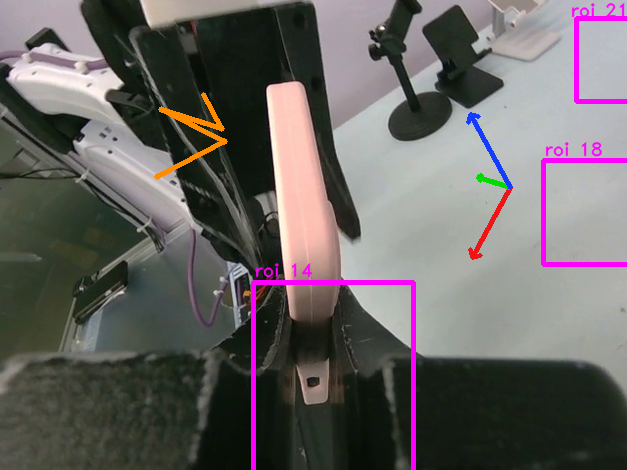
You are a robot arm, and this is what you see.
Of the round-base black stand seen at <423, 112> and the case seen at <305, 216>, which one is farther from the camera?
The round-base black stand
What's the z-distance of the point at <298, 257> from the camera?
8.5 cm
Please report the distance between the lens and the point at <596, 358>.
34.0 cm
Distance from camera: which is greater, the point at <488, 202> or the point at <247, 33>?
The point at <488, 202>
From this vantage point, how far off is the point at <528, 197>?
47.4 cm
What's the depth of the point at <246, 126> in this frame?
21.5 cm
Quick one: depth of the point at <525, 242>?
44.0 cm
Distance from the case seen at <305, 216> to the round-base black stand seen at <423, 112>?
64.7 cm
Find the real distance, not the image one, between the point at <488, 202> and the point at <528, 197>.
4.7 cm
